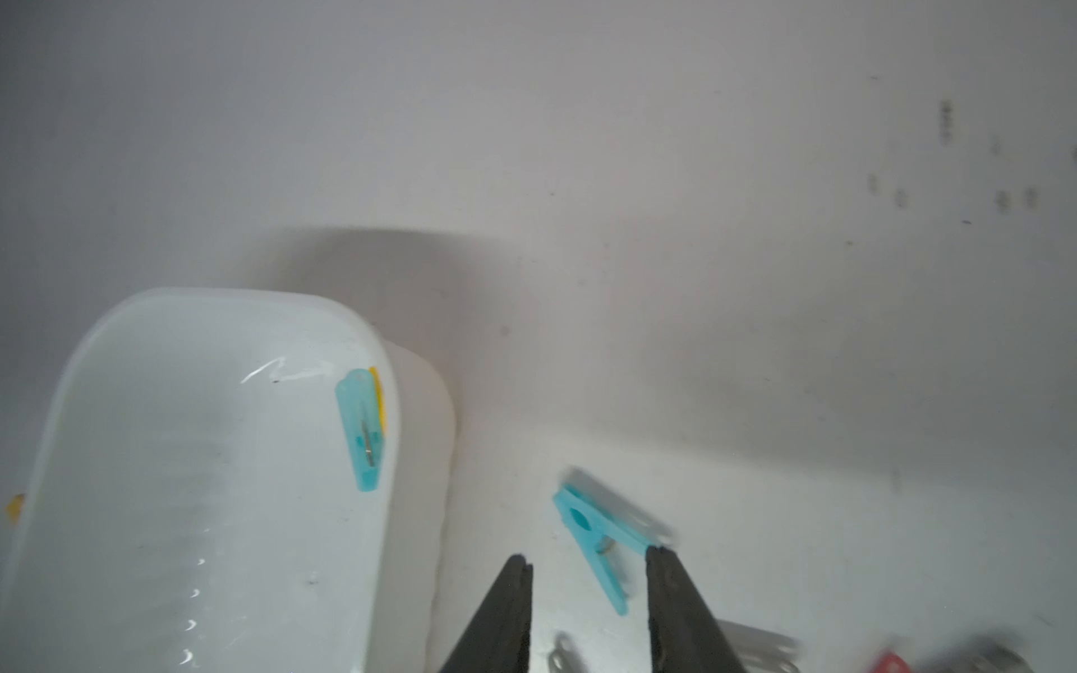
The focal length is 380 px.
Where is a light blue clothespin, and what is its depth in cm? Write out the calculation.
Location: (596, 529)
Endpoints: (584, 555), (631, 527)
Apparent size = √((631 - 584)² + (555 - 527)²) = 55 px
True size ≈ 2.3 cm
Distance = focal length × true size / apparent size = 380 × 2.3 / 55 = 15.9 cm
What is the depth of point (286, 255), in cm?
22.0
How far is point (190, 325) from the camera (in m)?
0.166
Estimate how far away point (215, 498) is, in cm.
19.8
